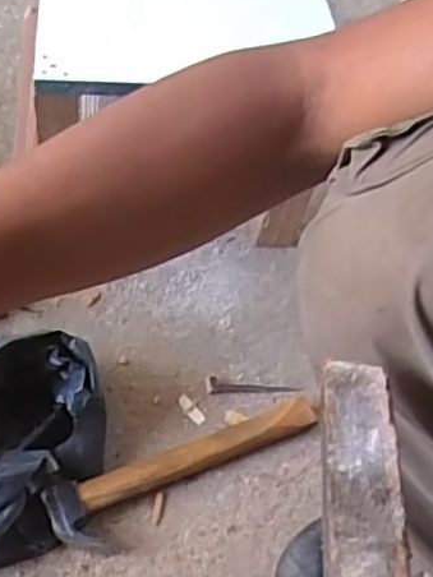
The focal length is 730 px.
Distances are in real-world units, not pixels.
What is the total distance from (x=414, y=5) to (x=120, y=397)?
0.441 m

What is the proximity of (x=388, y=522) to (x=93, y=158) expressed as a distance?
0.179 m

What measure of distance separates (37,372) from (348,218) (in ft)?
1.246

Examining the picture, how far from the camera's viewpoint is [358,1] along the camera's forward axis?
3.698ft

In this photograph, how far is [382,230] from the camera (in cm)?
26.8

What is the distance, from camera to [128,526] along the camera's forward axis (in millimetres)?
593

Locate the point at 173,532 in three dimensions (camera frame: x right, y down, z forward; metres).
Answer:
(-0.037, 0.199, 0.598)

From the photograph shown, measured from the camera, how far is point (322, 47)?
1.071 feet

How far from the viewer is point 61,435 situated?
1.910 ft

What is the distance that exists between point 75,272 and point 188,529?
35.3 centimetres

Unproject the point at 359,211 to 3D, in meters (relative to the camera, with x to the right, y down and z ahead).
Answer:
(0.051, -0.029, 0.279)

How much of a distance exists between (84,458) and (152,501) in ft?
0.217

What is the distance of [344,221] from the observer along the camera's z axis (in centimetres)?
28.4

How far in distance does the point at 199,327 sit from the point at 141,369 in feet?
0.254

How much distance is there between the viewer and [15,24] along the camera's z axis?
3.154ft

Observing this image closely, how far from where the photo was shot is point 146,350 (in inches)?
27.37

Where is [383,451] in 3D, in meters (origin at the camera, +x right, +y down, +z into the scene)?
(0.053, 0.053, 0.251)

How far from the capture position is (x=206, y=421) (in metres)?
0.659
